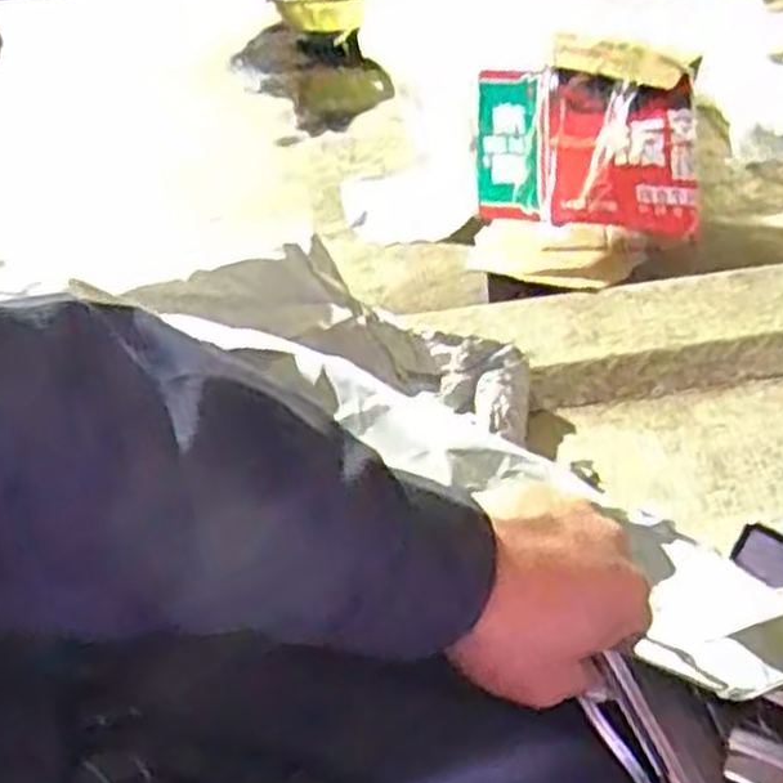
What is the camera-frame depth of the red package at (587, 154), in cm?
147.9
